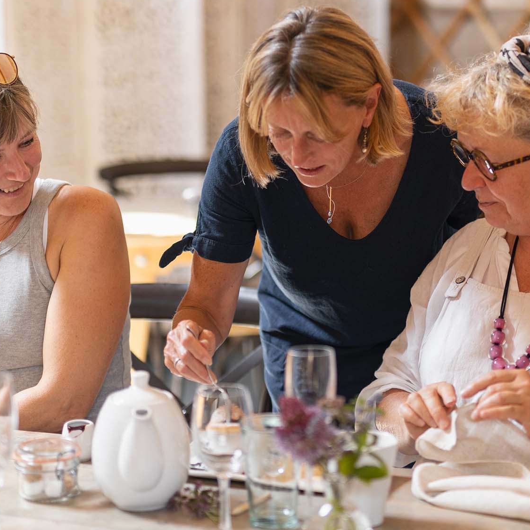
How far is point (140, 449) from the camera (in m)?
1.165
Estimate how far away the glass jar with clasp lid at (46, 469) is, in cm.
121.1
